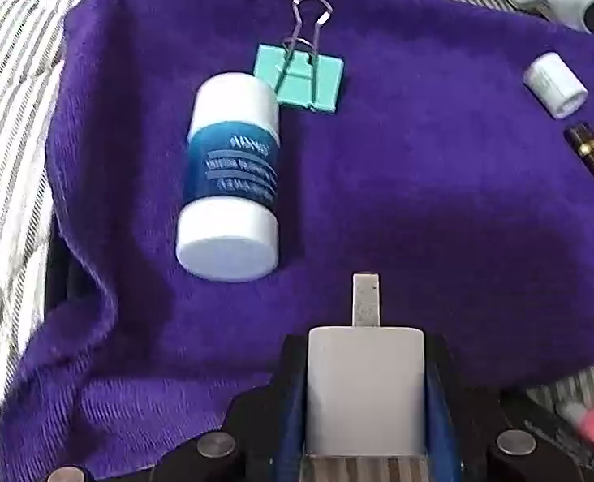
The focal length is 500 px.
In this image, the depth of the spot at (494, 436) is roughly 3in.
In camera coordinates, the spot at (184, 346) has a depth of 7in.
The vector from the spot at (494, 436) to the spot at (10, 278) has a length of 7in.
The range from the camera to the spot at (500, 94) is 11in.
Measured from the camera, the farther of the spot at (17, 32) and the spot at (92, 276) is the spot at (17, 32).
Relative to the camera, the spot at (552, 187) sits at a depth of 10in.
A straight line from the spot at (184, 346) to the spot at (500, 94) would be 9in long.
